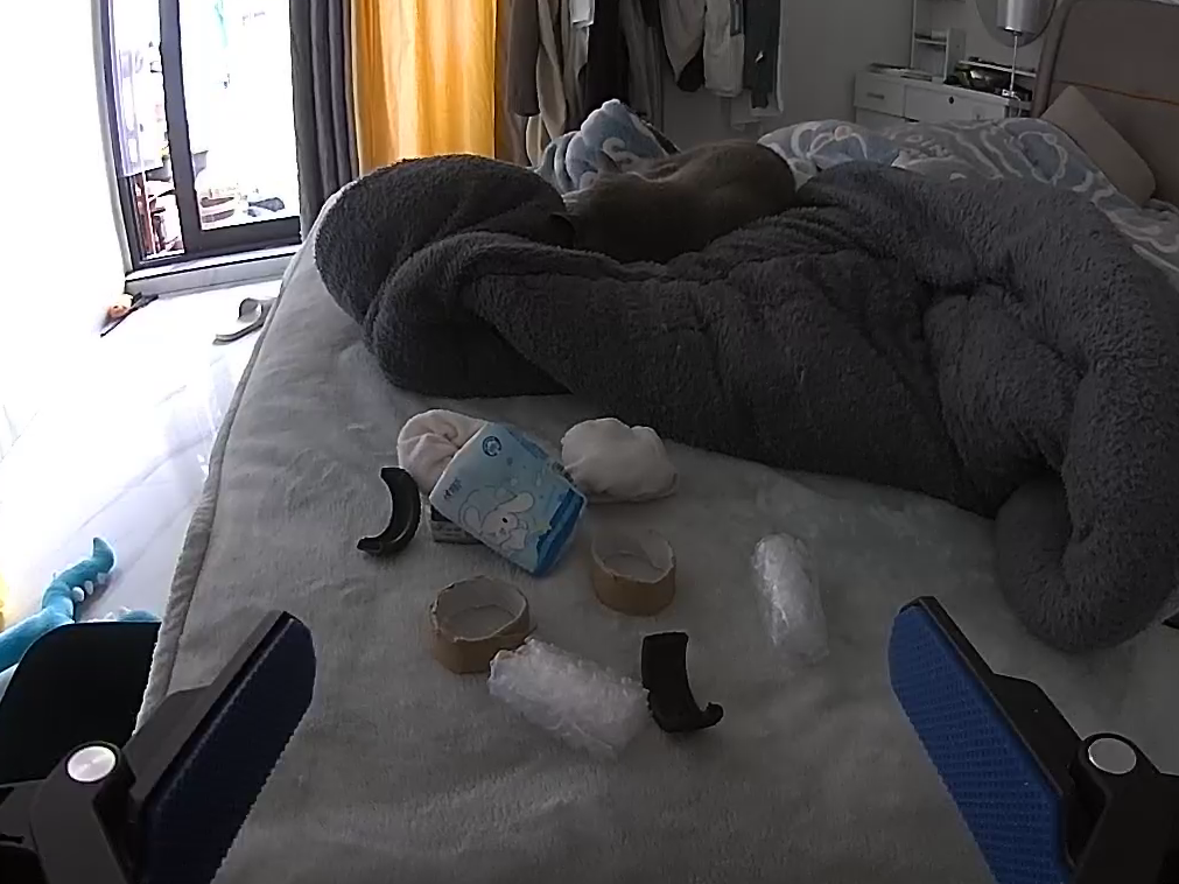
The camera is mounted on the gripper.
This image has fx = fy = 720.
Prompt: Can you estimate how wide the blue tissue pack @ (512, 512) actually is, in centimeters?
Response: 7.7 cm

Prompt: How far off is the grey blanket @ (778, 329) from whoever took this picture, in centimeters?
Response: 50.3 cm

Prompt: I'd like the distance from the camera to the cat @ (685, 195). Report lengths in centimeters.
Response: 64.5 cm

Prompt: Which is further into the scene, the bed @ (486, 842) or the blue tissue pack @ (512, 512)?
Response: the blue tissue pack

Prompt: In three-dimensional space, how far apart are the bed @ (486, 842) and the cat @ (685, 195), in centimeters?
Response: 56.2 cm

